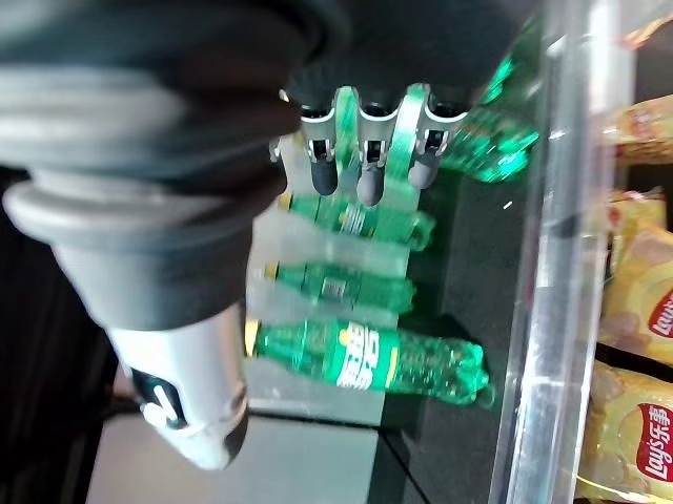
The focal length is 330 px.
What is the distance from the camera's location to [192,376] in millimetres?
73

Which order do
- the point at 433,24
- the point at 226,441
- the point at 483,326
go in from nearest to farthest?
the point at 433,24 → the point at 226,441 → the point at 483,326

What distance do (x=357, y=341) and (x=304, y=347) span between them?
4.7 cm

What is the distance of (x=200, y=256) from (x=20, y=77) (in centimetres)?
3.3

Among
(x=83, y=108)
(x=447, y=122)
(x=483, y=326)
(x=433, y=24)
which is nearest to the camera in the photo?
(x=83, y=108)

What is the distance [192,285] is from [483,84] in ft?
0.290

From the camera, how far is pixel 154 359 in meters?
0.069

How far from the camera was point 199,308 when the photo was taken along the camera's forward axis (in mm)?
65

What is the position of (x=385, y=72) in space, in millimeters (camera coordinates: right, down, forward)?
(15, -46, 79)

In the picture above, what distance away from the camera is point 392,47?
7.1cm

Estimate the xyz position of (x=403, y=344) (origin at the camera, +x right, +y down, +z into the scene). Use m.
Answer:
(0.076, 0.071, 0.307)

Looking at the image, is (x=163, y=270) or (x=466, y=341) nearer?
(x=163, y=270)

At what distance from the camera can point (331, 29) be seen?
60mm

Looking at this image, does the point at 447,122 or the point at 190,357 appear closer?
the point at 190,357

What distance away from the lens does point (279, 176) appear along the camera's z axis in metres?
0.067

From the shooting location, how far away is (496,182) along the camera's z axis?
34.5 cm

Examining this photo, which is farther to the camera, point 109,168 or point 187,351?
point 187,351

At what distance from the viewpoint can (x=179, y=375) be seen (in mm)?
72

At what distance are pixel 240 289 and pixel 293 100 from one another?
0.249 ft

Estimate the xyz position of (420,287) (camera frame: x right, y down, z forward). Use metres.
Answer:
(0.138, 0.027, 0.461)

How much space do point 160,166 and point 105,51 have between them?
0.014 meters

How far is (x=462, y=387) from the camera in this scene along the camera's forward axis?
0.312 m

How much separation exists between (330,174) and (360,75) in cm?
10.6
